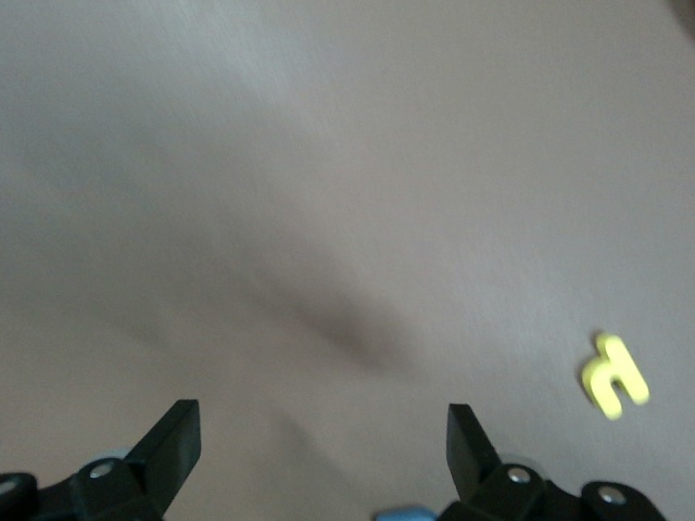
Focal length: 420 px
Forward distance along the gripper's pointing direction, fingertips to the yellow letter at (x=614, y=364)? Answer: 0.030 meters
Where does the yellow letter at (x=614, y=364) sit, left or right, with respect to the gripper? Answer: right
